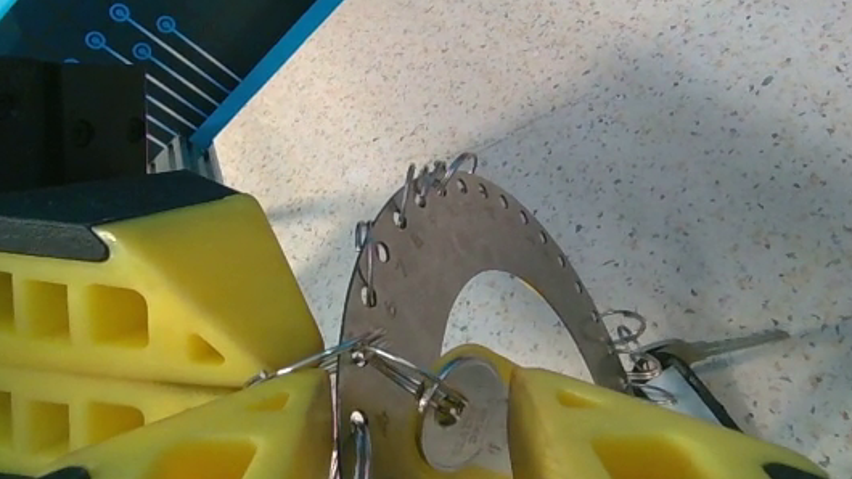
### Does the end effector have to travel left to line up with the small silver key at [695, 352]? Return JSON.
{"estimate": false}

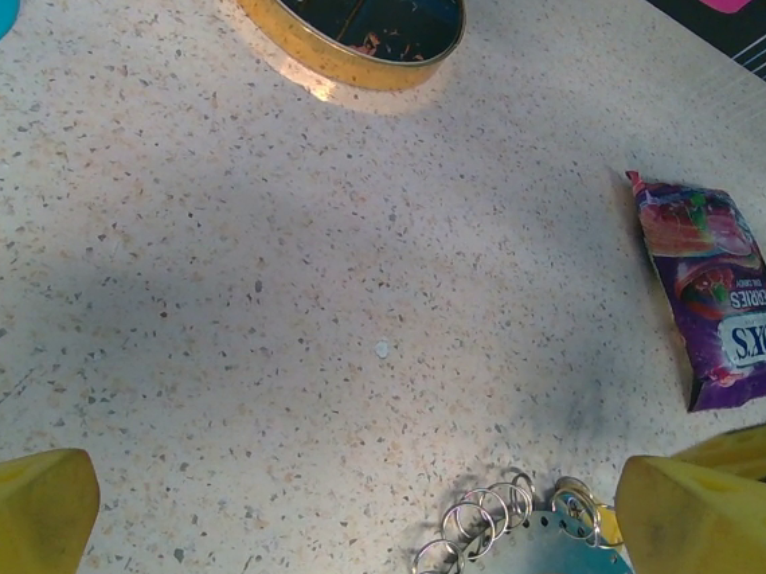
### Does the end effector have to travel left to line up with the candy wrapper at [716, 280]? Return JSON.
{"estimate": false}

